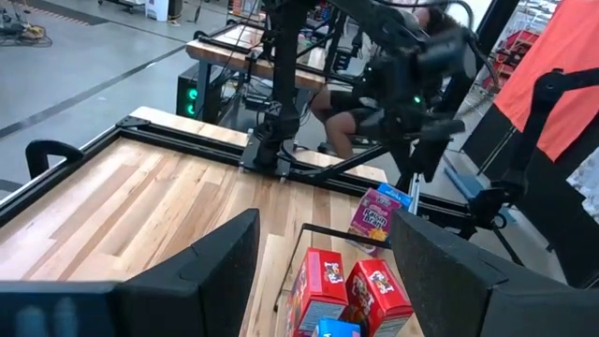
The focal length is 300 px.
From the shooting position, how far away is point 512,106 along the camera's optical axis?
3062mm

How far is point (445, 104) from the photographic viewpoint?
25.85 inches

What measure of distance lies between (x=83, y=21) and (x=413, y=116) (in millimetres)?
5353

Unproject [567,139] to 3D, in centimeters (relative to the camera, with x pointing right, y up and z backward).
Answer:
(215.8, 25.3, -243.1)

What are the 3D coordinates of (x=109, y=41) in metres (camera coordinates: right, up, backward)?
(-2.485, 1.674, -3.882)

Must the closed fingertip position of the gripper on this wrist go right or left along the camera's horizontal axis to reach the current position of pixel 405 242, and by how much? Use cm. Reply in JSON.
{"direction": "right", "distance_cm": 2.2}

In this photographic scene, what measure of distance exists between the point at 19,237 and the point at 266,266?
15.22 inches

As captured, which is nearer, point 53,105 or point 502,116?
point 53,105

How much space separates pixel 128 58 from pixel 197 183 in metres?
3.699

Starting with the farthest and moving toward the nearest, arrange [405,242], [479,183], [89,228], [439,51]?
[479,183]
[89,228]
[439,51]
[405,242]

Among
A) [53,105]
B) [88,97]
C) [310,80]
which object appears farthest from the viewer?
[88,97]

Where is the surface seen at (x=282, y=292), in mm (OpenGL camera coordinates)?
(-32, -203, -507)

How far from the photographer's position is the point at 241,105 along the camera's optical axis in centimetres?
286.8

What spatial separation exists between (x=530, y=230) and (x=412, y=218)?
3.143 m

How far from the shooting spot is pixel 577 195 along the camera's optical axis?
220.7 centimetres

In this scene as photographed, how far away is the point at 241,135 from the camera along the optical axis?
89.6 cm

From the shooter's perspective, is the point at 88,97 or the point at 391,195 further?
the point at 88,97

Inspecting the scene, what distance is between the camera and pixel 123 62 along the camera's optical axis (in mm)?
3434

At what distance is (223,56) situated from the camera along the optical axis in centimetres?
164.3

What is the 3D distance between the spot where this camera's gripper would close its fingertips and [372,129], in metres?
0.400

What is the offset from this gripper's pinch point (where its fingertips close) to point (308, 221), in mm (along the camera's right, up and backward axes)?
(5, -92, -564)

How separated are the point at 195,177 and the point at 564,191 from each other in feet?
9.209

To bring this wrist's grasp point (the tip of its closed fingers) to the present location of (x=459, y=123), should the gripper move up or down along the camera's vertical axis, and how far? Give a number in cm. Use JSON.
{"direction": "up", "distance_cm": 8.9}

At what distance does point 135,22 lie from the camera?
4.793 metres

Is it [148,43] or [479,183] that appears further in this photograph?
[148,43]

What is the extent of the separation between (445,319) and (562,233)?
2.917m

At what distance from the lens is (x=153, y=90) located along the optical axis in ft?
10.048
